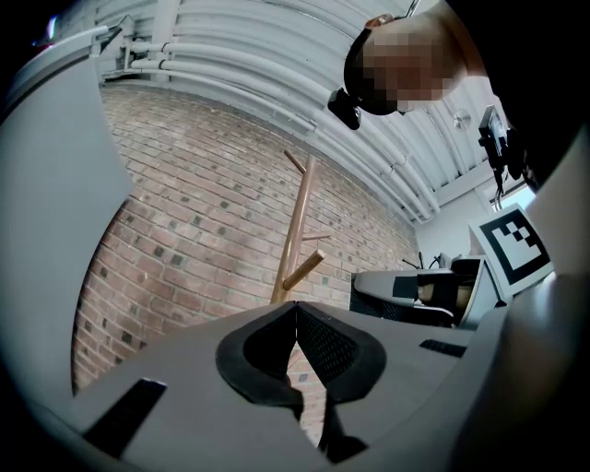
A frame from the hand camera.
Prompt: How far off is the point at <319, 115> from whoever took this picture? [mm]
Response: 872

Prompt: Quick one: the point at <289, 245> nearer the lens than the point at <322, 315>?
Response: nope

Prompt: Find the real distance, not the image one, between the point at <319, 115> and the point at <210, 159>. [mm]
Response: 860

Prompt: Find the depth of the point at <210, 159>. [mm]
Response: 613

Prompt: What distance separates the point at <396, 148> from the camera? [mm]
Response: 952

Prompt: which is nearer, the point at <271, 194> or the point at <356, 176>
Response: point at <271, 194>

Prompt: How far is the point at <289, 245> from the point at <396, 148>? [mm]
Response: 1382

